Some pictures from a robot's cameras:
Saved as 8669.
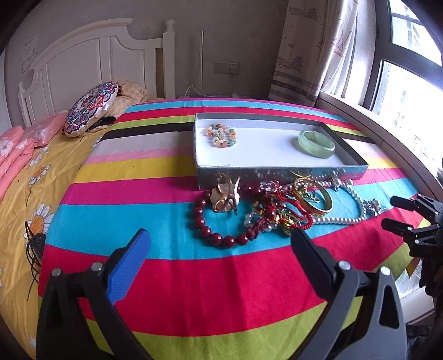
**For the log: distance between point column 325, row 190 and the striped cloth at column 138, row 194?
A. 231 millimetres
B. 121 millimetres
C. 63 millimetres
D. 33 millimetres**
A.

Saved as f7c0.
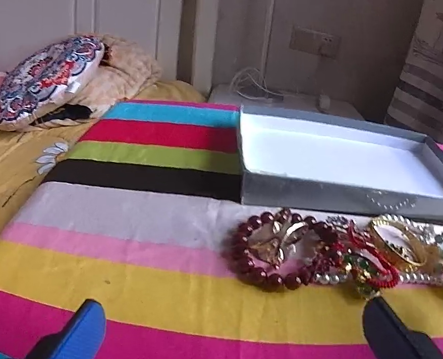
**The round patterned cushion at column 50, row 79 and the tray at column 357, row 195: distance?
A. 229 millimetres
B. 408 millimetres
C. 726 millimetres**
C.

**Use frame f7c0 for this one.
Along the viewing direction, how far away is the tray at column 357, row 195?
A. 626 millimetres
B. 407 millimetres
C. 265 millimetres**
C.

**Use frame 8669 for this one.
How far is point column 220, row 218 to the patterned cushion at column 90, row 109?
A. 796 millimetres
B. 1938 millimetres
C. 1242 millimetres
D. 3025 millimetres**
A.

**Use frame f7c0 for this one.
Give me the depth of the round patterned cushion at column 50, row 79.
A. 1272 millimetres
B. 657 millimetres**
B.

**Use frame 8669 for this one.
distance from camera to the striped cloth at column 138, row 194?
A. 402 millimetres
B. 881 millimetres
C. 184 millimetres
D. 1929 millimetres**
C.

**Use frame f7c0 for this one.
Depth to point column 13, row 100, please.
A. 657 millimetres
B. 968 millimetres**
A.

